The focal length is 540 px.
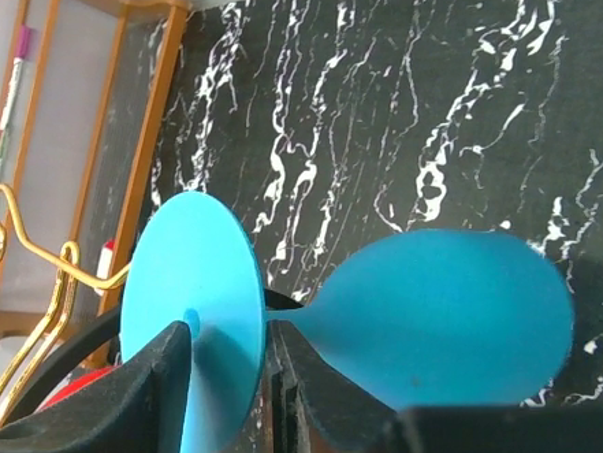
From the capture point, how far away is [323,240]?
1.553 ft

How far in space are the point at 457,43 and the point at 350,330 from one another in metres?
0.300

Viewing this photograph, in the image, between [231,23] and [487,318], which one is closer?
[487,318]

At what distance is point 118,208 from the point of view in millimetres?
740

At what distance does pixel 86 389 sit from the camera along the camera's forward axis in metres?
0.088

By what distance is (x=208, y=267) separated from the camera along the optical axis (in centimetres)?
14.5

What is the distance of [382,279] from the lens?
20.1 centimetres

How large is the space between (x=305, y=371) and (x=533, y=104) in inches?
12.64

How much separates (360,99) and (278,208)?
12.5 centimetres

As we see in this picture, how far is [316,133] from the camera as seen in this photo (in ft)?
1.628

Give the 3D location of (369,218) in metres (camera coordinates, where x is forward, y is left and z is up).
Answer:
(0.442, -0.054, 0.006)

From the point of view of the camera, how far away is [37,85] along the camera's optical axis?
61.4cm

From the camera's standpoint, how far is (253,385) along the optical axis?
0.126 m

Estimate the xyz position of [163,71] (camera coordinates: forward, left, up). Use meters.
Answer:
(0.676, 0.173, 0.192)

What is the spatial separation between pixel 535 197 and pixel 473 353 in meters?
0.188

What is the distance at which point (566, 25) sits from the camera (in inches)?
14.08

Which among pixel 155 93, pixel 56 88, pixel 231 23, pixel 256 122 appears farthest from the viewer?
pixel 56 88

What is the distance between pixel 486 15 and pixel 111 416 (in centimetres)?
39.8

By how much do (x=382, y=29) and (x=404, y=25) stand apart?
0.021 meters

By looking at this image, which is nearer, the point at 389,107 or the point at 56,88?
the point at 389,107

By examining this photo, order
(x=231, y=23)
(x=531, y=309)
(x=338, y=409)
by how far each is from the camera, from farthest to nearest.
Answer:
(x=231, y=23) > (x=531, y=309) > (x=338, y=409)

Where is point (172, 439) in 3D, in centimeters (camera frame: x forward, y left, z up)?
(10.9, 2.7, -4.5)

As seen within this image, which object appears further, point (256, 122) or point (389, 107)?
point (256, 122)
